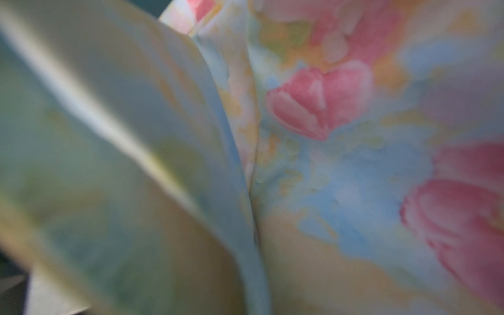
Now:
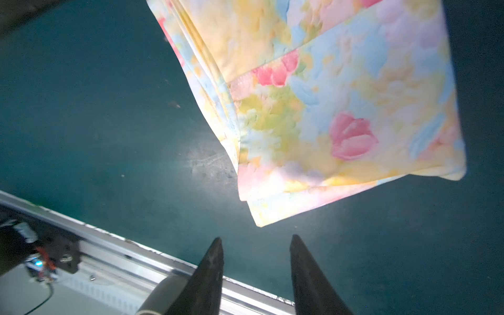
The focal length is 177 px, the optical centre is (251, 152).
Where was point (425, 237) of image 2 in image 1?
out of view
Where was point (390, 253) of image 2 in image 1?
out of view
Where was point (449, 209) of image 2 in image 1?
out of view
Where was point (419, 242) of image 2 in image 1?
out of view
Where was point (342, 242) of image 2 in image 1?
out of view
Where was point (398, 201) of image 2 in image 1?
out of view
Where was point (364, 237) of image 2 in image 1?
out of view
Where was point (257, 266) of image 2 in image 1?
out of view
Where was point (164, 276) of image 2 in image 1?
out of view
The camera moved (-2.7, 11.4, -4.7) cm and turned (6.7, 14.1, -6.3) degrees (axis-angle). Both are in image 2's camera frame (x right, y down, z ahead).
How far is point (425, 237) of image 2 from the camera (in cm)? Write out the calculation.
In image 1: out of view, so can't triangulate
Estimated depth: about 17.5 cm
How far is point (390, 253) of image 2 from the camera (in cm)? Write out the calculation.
In image 1: out of view, so can't triangulate
Estimated depth: about 18.6 cm
